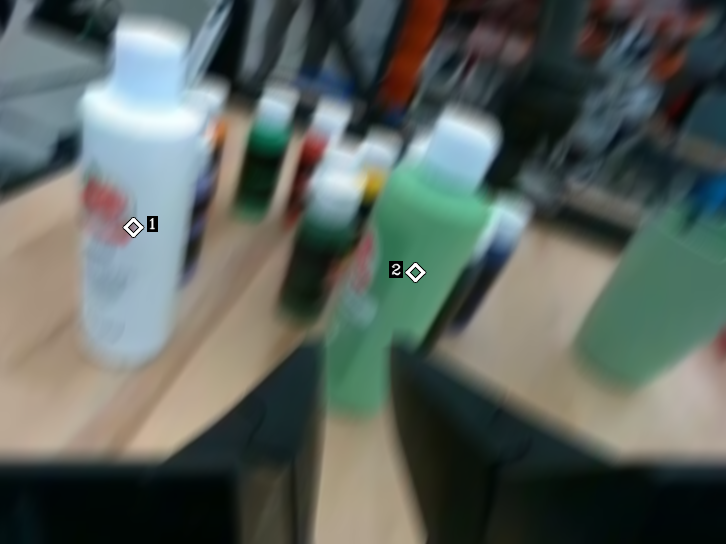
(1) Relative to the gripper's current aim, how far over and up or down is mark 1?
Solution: 3.3 in to the left, then 0.1 in up
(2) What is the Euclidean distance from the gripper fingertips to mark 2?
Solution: 4.5 in
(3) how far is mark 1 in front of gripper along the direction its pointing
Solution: 4.1 in
